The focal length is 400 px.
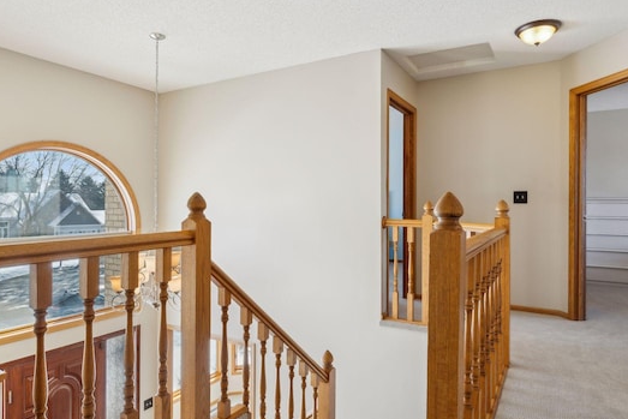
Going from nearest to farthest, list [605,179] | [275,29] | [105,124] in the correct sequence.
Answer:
[275,29] < [105,124] < [605,179]

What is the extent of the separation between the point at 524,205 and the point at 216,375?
4050 millimetres

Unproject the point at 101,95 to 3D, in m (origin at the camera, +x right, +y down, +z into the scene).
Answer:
(-2.24, -1.20, 4.14)

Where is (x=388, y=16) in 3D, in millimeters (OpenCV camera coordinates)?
(515, -1341, 2734)

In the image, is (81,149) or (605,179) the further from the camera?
(605,179)

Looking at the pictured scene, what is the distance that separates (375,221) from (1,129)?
3285 mm

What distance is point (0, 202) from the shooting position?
3544 millimetres

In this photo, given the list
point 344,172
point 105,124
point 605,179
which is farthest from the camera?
point 605,179

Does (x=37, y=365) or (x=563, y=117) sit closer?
(x=37, y=365)

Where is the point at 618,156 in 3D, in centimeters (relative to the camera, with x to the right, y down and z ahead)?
(410, -71, 535)

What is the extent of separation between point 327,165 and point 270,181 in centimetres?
66

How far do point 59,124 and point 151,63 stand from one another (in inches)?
42.4

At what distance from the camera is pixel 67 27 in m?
2.91

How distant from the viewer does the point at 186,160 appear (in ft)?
14.8

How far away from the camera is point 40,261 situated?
1.10 m

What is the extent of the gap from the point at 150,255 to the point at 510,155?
3.46 m

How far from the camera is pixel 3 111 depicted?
11.1 feet

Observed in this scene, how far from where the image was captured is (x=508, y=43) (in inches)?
128

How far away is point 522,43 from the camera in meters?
3.25

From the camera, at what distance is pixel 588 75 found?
10.9ft

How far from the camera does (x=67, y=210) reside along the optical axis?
4051mm

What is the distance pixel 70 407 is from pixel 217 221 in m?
2.29

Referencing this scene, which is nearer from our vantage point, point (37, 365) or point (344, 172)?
point (37, 365)
